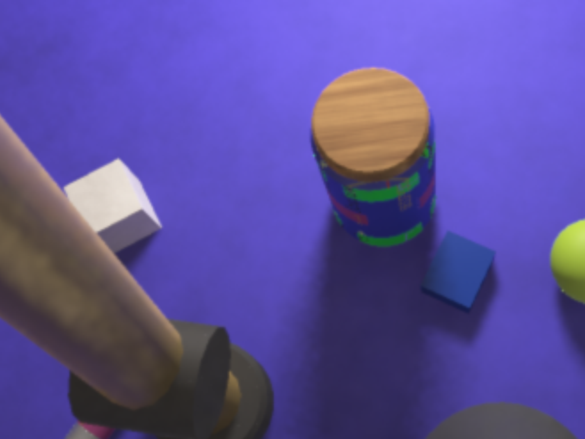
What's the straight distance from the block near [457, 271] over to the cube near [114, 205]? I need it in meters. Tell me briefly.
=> Approximately 0.264 m.
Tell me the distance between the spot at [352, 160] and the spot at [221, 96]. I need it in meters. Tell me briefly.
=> approx 0.232 m
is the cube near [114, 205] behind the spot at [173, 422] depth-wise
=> Yes
